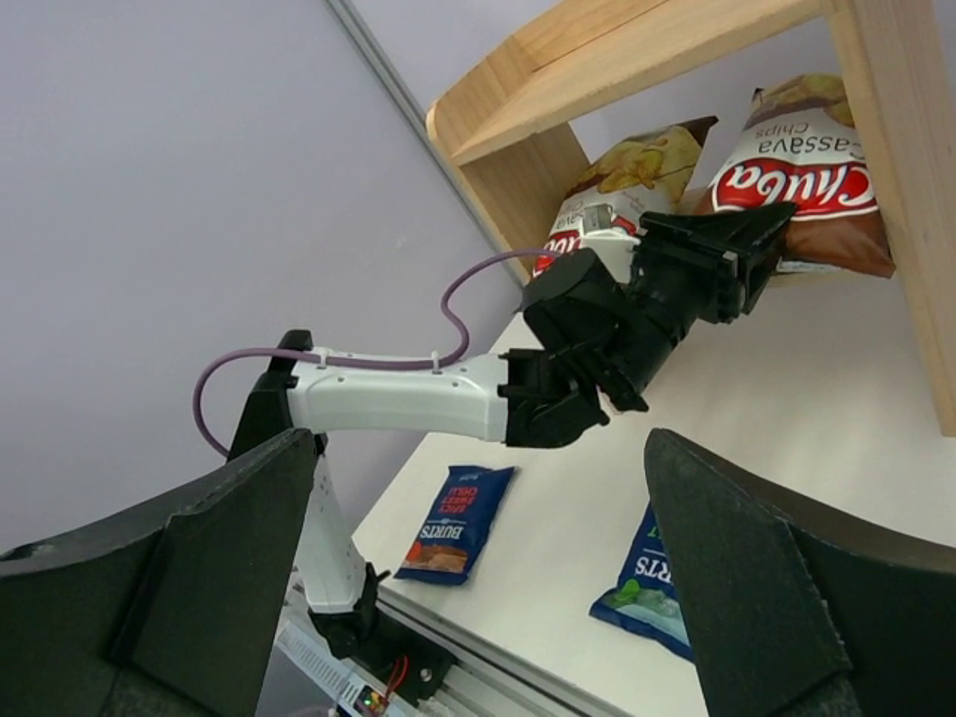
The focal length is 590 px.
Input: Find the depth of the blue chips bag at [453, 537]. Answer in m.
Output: It's roughly 0.812 metres from the lens.
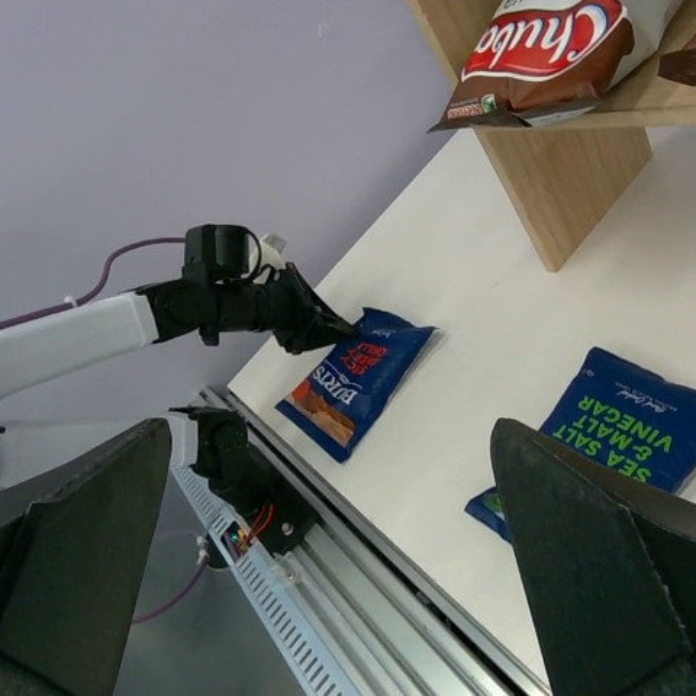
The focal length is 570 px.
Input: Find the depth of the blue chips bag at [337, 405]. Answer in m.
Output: It's roughly 0.703 metres from the lens.
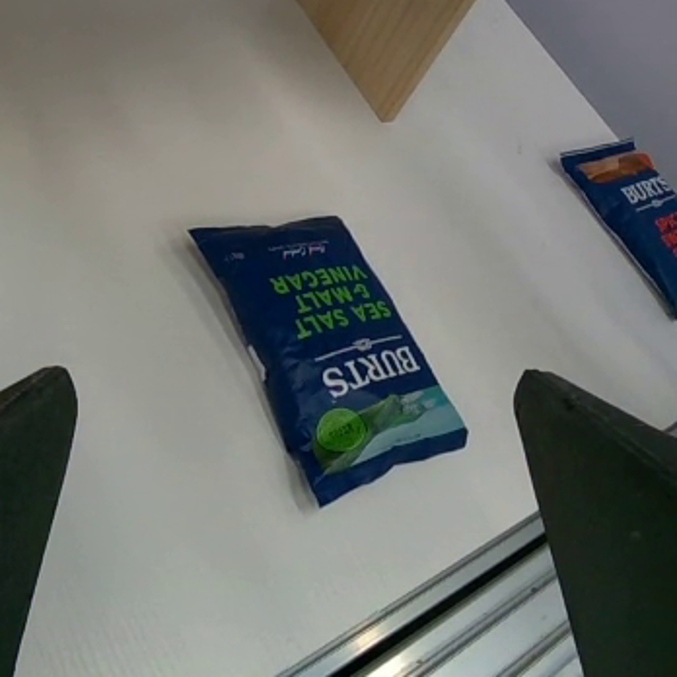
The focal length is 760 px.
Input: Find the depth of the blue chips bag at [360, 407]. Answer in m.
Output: It's roughly 0.470 metres from the lens.
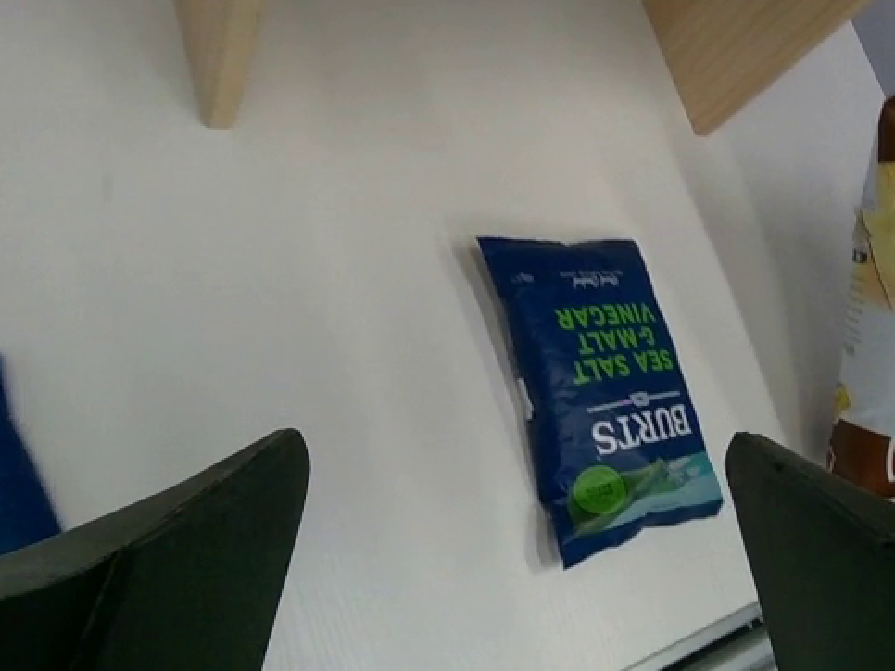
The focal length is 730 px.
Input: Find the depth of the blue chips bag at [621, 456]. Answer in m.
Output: It's roughly 0.419 metres from the lens.
